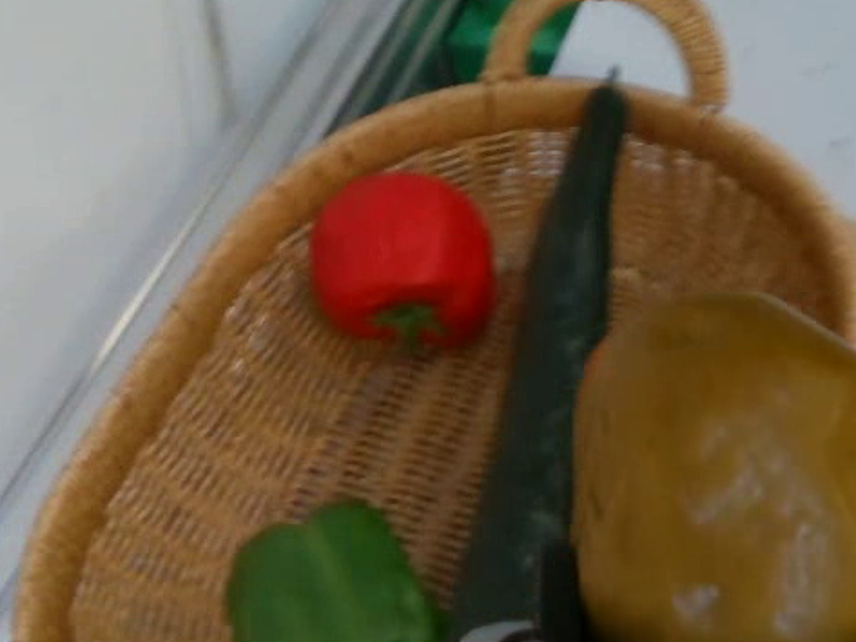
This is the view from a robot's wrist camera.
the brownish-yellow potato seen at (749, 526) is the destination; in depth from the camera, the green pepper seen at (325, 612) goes closer
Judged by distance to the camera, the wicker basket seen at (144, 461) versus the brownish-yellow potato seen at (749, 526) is farther.
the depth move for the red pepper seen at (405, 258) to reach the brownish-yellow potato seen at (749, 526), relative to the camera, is closer
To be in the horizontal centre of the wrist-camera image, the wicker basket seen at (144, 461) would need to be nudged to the right.
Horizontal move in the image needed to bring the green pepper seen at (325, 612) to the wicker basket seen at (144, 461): left.
